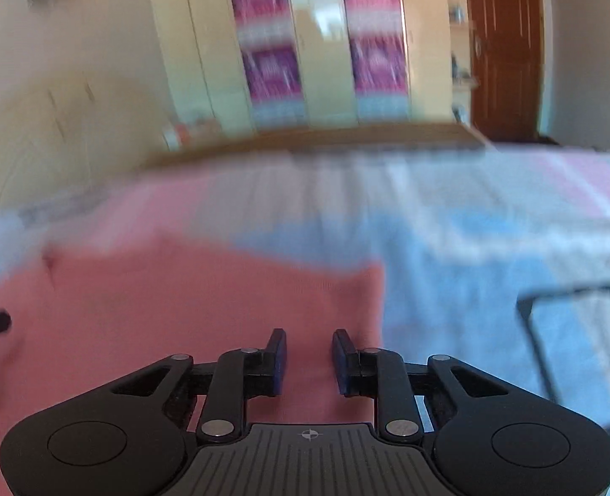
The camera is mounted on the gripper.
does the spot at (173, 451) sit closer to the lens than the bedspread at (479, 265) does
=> yes
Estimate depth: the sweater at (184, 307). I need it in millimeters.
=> about 209 mm
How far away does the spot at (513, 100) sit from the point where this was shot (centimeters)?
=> about 221.8 cm
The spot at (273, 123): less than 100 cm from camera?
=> no
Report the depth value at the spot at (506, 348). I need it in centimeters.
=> about 14.3 cm
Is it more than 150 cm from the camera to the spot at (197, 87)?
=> yes
